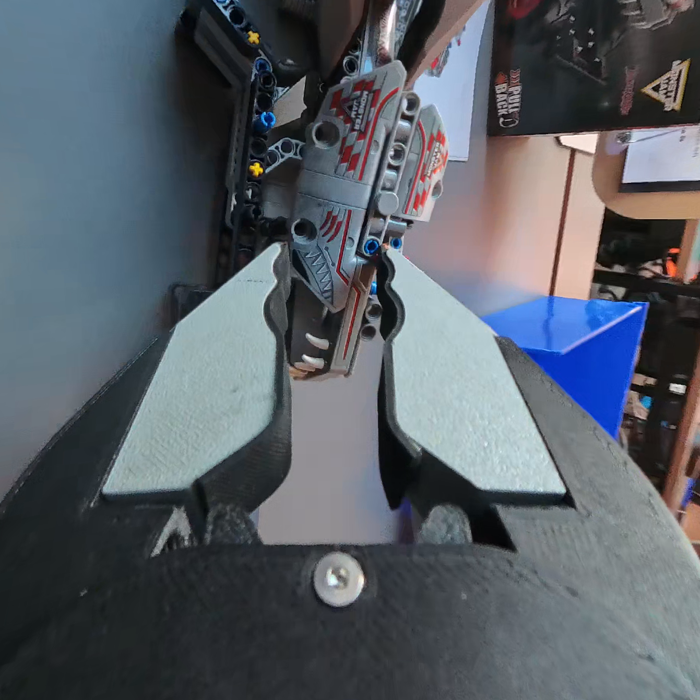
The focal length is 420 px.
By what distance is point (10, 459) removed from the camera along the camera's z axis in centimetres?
16.5

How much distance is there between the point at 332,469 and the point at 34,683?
0.277 meters

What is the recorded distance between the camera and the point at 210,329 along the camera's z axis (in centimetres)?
9.4

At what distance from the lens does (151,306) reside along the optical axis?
18.4cm

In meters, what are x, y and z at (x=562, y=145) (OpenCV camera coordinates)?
(0.241, -0.234, 0.455)

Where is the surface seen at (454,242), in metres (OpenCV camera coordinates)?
(0.088, -0.094, 0.349)

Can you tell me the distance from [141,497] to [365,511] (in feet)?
1.059

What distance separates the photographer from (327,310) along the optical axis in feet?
0.512

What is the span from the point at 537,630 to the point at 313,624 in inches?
0.96

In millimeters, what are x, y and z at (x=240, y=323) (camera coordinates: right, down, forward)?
(-25, -7, 97)

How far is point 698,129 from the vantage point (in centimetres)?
35.3

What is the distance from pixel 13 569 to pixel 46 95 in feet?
0.500

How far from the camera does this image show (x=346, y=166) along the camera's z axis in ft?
0.437

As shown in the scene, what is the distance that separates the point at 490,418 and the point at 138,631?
5.9 cm

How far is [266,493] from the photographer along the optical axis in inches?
3.15

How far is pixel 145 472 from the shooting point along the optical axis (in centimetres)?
6.8

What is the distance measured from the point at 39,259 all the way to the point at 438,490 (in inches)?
6.29

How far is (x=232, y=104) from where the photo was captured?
17.8 centimetres
